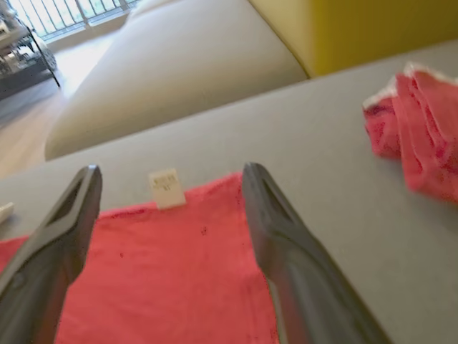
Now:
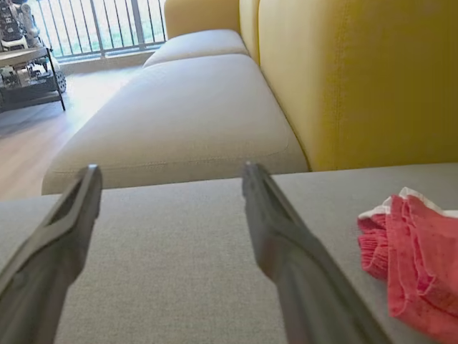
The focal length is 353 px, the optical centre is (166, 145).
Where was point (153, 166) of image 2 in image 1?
[149, 113]
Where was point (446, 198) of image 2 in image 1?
[456, 67]
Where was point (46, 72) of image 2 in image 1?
[33, 53]
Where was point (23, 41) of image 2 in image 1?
[2, 26]
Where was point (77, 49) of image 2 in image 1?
[60, 23]
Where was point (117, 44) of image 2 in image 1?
[99, 10]
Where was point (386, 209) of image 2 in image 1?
[392, 91]
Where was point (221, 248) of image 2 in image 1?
[223, 168]
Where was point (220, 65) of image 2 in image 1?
[203, 2]
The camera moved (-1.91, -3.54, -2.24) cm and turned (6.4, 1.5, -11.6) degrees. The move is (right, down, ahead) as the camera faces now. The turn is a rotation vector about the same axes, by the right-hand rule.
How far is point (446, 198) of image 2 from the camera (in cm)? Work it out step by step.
Match in image 1: (456, 67)
Lens distortion: too large to triangulate
Depth ≈ 40.9 cm
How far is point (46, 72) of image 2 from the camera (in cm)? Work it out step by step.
Match in image 1: (33, 53)
Lens distortion: small
Corrected for the turn = (33, 53) rotated by (-6.4, -1.5, 11.6) degrees = (43, 68)
Shift in y = 68 − 72 = -4 px, too small to triangulate
Depth ≈ 332.3 cm
